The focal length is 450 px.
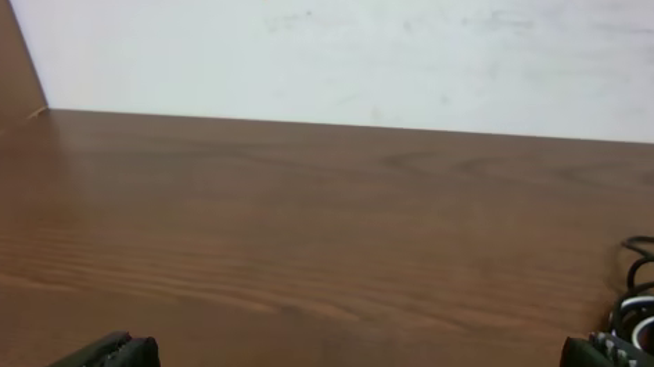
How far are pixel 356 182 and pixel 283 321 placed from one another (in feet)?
0.676

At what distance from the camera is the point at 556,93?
1.775 ft

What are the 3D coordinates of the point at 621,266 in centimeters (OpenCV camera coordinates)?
(24.5, 6.9, 35.2)

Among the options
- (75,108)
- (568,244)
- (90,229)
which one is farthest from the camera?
(75,108)

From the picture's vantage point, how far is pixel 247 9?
1.868ft

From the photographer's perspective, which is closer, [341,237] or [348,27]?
[341,237]

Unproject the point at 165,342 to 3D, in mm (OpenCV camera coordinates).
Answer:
(-108, 107, 307)

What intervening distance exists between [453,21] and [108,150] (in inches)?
17.55

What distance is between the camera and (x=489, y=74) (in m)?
0.546

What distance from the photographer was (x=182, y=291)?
0.349 meters

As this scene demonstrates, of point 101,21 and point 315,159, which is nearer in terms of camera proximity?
point 315,159

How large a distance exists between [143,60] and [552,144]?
21.72 inches

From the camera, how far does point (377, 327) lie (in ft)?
1.014

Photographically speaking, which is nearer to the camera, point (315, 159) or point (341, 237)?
point (341, 237)

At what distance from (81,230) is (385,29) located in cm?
39.3

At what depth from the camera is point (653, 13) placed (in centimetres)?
48.0

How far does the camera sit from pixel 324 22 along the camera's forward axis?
1.830 ft

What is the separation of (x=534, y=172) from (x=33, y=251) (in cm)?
49.9

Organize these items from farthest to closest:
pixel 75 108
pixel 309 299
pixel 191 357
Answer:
pixel 75 108 > pixel 309 299 > pixel 191 357

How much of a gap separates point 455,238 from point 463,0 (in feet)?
0.951

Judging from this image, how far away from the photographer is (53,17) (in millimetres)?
629

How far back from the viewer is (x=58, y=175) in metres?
0.521

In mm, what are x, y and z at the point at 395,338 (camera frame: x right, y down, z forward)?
(47, 106, 300)
